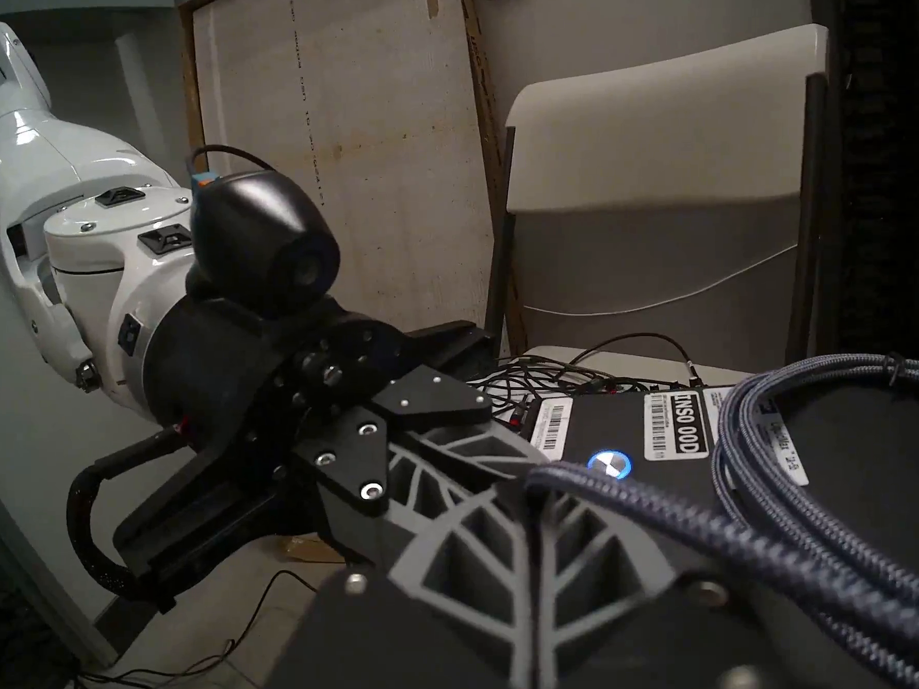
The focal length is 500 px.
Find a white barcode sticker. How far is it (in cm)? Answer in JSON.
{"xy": [674, 420], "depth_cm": 22.2}
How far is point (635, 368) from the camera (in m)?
0.751
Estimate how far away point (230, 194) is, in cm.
13.7
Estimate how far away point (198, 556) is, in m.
0.122
